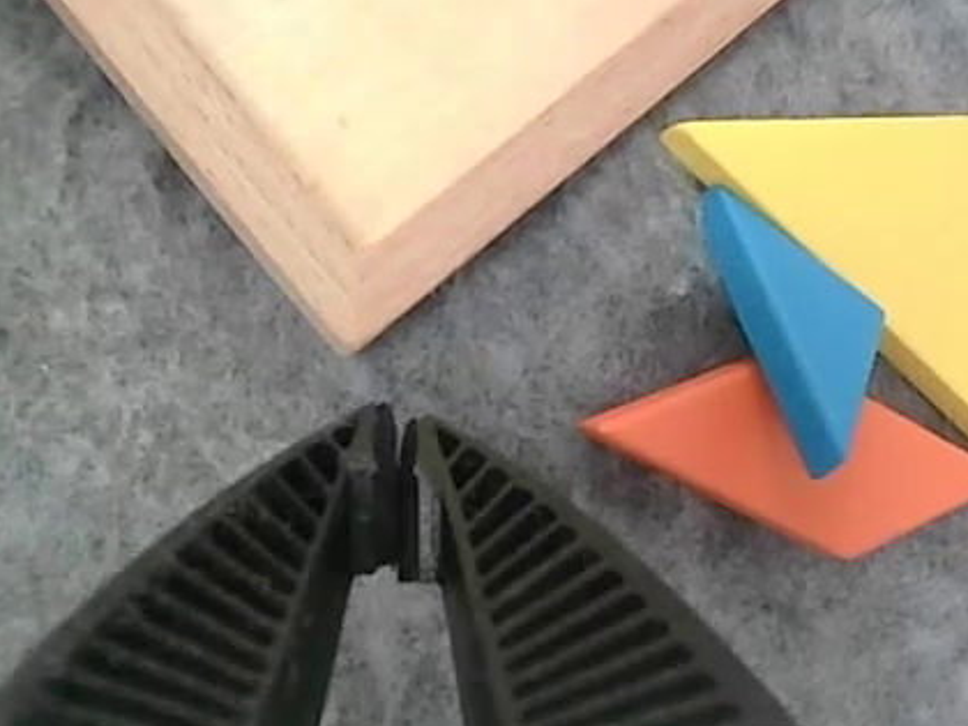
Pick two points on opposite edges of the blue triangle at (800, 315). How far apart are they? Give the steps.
True span ≈ 2.0 cm
Opposite edges: (748, 341), (858, 288)
Apparent span = √((858 - 748)² + (341 - 288)²) = 122 px
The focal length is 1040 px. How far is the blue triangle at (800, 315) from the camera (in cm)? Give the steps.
Distance from the camera = focal length · true span / apparent span = 1040 · 2.0 / 122 = 17.0 cm
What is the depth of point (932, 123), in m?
0.178
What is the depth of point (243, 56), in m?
0.152
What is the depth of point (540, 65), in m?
0.166
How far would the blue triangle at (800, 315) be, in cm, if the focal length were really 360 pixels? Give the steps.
Distance from the camera = focal length · true span / apparent span = 360 · 2.0 / 122 = 5.9 cm
